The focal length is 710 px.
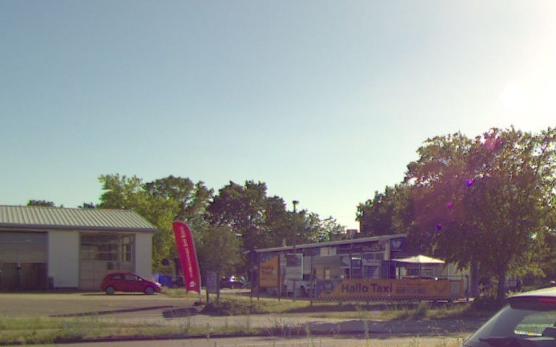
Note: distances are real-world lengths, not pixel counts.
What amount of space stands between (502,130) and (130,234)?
112 ft

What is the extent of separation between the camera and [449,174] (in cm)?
2994

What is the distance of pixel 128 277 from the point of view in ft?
167

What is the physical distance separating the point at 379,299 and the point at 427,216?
6.03m

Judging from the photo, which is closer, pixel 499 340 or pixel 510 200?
pixel 499 340

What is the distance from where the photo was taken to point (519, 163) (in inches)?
1329

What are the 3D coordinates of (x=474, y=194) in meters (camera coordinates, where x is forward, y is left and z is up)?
(35.02, -9.87, -0.90)

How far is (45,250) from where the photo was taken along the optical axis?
55.0 meters

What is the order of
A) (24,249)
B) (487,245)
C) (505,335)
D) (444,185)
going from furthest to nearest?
(24,249), (444,185), (487,245), (505,335)

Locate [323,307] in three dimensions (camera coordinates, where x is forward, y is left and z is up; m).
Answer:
(29.87, -1.92, -5.43)

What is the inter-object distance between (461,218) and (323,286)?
7.30 meters

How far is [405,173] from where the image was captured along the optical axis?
1290 inches

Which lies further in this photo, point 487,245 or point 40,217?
point 40,217

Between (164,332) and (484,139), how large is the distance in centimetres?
1814

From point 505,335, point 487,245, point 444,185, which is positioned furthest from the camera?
point 444,185

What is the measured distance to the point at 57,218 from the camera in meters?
55.4

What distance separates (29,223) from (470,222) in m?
36.1

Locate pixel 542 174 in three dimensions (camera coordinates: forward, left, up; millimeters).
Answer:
(31955, -12327, 73)

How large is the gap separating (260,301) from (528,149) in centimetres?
1426

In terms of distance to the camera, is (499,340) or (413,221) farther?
(413,221)

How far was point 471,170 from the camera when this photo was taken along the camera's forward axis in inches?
1248

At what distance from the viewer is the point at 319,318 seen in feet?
86.5

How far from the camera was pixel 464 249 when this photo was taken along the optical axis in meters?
29.8
